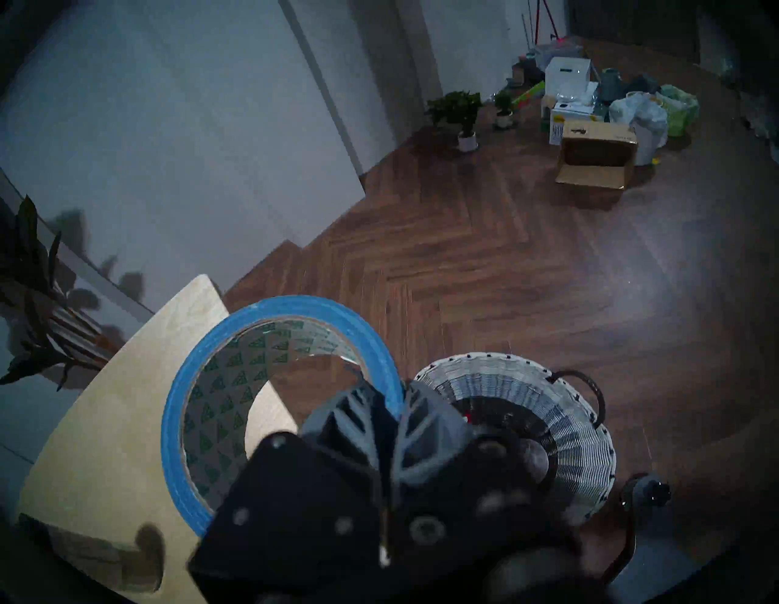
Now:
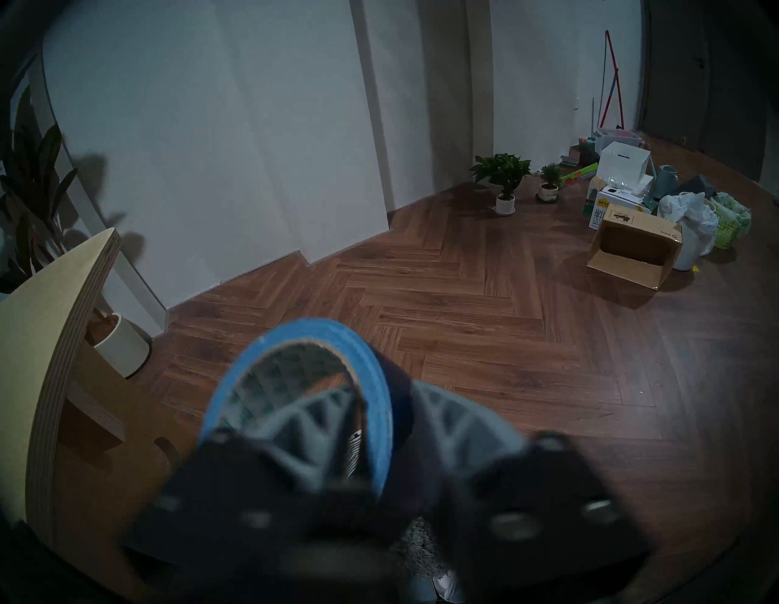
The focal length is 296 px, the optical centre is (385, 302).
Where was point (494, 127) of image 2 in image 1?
[437, 68]
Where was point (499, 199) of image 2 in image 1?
[461, 137]
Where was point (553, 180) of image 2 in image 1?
[506, 106]
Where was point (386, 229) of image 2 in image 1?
[363, 195]
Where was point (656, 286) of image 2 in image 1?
[623, 186]
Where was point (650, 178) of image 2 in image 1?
[596, 84]
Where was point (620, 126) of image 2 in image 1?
[554, 34]
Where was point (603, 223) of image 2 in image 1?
[563, 140]
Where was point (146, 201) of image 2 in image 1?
[132, 238]
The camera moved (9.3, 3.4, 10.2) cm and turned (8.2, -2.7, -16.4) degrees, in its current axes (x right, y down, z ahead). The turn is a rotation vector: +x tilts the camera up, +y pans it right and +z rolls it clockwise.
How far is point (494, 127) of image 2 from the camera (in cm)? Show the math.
Same point in image 1: (437, 68)
Lens distortion: too large to triangulate
Depth by eye ~ 167.1 cm
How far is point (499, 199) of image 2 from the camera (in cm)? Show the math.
Same point in image 1: (461, 137)
Lens distortion: too large to triangulate
Depth by eye ~ 159.5 cm
